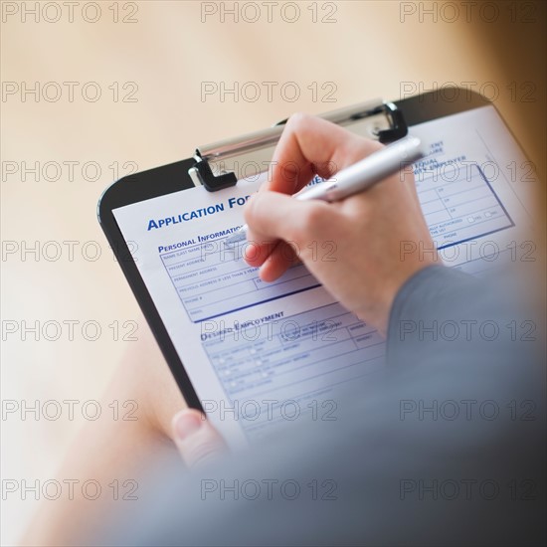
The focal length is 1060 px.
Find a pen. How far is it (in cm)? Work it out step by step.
Position in the image: (355, 176)
Edge pixels: (224, 242), (423, 144)
Size in pixels = √((423 - 224)² + (242 - 144)²) = 222 px
Real size ≈ 11.1 cm
Distance = focal length × real size / size in pixels = 1060 × 11.1 / 222 = 53.0 cm
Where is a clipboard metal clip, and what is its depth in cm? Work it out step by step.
Position in the image: (268, 139)
Edge pixels: (188, 171), (401, 111)
Size in pixels = √((401 - 188)² + (171 - 111)²) = 221 px
Real size ≈ 12.6 cm
Distance = focal length × real size / size in pixels = 1060 × 12.6 / 221 = 60.4 cm
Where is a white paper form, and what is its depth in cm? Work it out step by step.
Position in the image: (292, 312)
Edge pixels: (176, 348), (525, 169)
Size in pixels = √((525 - 176)² + (348 - 169)²) = 392 px
Real size ≈ 21.1 cm
Distance = focal length × real size / size in pixels = 1060 × 21.1 / 392 = 57.1 cm
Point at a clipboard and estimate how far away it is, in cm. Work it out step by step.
Position in the image: (229, 171)
Edge pixels: (118, 261), (467, 91)
Size in pixels = √((467 - 118)² + (261 - 91)²) = 388 px
Real size ≈ 22.0 cm
Distance = focal length × real size / size in pixels = 1060 × 22.0 / 388 = 60.1 cm
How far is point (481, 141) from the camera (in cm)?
62.6
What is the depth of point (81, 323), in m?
0.743
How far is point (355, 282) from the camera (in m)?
0.538
